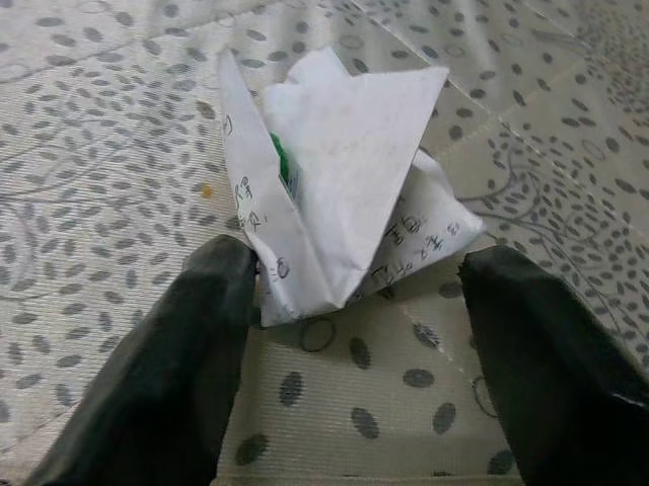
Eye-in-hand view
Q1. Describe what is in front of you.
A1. A folded, crumpled piece of white paper with dark handwriting on it sits on a pale quilted fabric patterned with grey ovals and curling lines. Something green shows through a gap in the paper. My two dark gripper fingers reach in from the bottom on either side.

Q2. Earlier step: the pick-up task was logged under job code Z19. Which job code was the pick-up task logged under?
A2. The pick-up task was logged under job code Z19.

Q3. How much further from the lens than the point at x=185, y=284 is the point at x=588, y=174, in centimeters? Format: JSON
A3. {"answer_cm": 7.4}

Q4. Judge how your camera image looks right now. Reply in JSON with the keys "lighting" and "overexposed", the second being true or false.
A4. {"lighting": "dim and uneven", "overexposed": false}

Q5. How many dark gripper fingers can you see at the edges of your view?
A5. Two gripper fingers

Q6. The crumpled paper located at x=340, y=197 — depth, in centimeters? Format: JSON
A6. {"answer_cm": 9.8}

